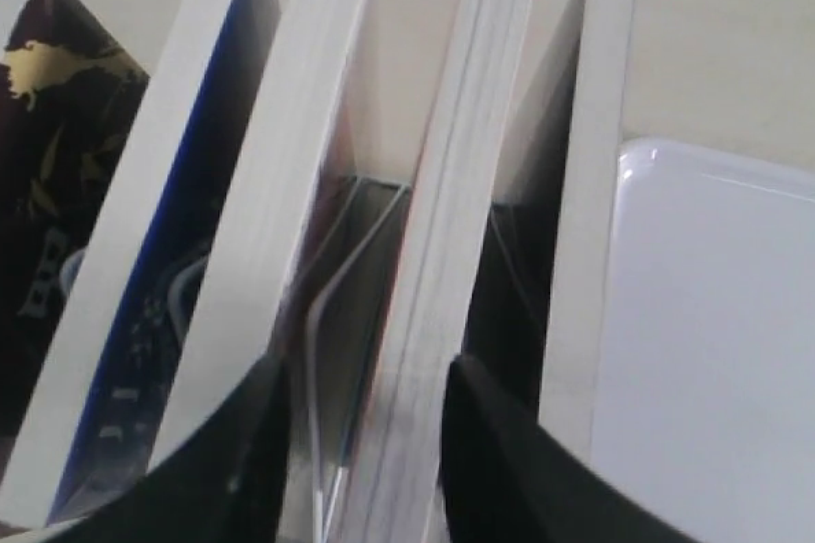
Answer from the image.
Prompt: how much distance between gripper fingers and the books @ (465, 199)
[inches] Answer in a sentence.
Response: Measured at the fingertips, my distance to the books @ (465, 199) is 1.8 inches.

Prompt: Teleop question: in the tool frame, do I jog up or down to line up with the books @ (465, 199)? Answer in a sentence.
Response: For pointing at the books @ (465, 199), the required vertical shift in the gripper's frame is up.

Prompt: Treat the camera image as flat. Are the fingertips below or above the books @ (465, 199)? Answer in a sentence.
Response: The fingertips appear below the books @ (465, 199) in the camera image.

